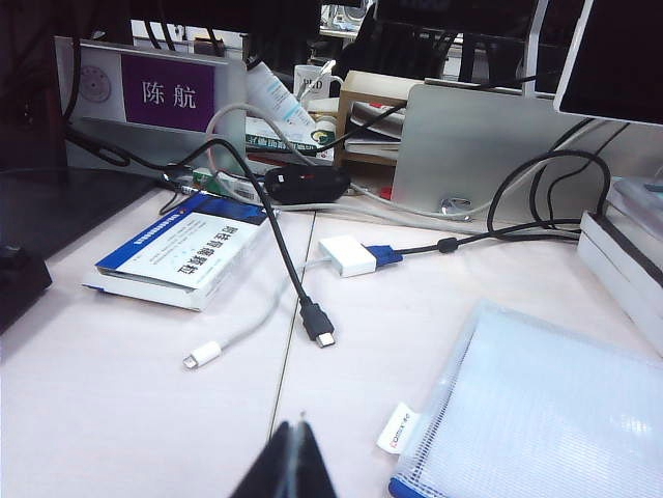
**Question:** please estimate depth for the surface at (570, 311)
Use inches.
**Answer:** 18.2 inches.

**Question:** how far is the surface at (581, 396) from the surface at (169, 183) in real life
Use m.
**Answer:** I get 0.511 meters.

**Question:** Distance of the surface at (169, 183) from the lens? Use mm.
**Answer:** 605 millimeters.

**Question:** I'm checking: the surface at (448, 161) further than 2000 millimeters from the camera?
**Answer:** no

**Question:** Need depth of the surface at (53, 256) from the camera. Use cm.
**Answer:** I'd estimate 44.1 centimeters.

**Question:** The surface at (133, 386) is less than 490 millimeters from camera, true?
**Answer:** yes

